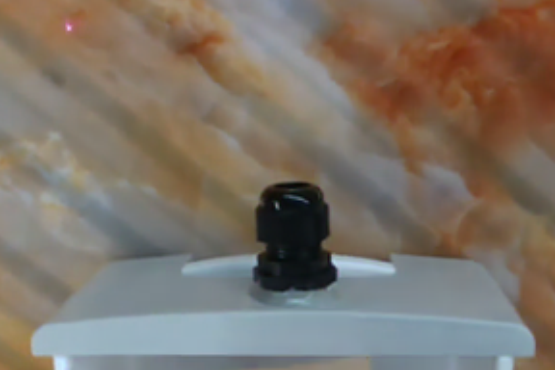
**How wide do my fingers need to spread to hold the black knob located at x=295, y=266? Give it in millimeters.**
The black knob located at x=295, y=266: about 24 mm.

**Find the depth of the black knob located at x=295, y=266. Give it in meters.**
The depth is 0.29 m.

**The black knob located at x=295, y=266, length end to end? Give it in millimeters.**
around 36 mm

